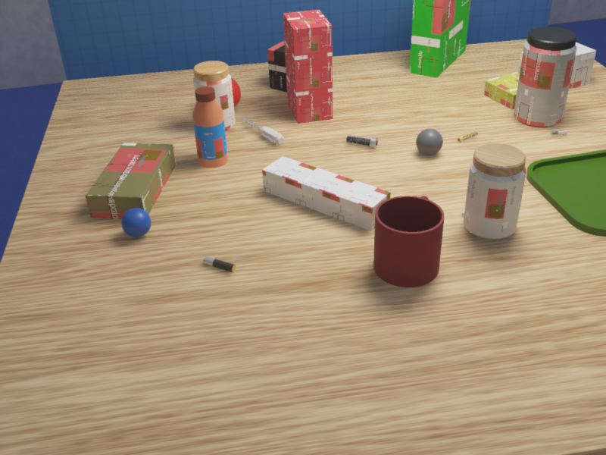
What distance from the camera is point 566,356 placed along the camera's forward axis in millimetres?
731

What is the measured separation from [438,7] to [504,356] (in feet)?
2.568

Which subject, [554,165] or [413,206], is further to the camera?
[554,165]

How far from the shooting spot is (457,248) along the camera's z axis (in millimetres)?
895

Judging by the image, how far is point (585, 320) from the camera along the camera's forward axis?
0.775 metres

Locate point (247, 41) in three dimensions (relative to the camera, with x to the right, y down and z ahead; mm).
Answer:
(-124, -414, 1523)

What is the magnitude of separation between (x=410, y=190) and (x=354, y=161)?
0.120 meters

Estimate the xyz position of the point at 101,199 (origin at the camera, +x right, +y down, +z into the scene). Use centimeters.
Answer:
(-28.4, -4.0, 96.3)

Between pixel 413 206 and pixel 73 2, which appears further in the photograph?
pixel 73 2

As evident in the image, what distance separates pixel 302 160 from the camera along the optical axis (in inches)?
43.46

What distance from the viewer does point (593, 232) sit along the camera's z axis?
908 mm

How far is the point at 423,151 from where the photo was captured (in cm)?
108.6

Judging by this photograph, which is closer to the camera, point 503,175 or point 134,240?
point 503,175

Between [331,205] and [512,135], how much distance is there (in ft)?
1.276

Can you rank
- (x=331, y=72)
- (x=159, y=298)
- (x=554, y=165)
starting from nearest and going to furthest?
(x=159, y=298)
(x=554, y=165)
(x=331, y=72)

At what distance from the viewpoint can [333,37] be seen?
5.082 feet

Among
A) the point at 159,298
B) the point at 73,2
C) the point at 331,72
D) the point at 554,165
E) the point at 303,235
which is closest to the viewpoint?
the point at 159,298

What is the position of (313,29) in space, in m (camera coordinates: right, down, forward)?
(0.018, -0.326, 1.125)

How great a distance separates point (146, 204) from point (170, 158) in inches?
4.96

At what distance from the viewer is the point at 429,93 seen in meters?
1.302

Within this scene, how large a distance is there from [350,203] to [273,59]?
49.0 centimetres

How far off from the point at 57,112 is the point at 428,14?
0.727m

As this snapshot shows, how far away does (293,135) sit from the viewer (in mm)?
1178
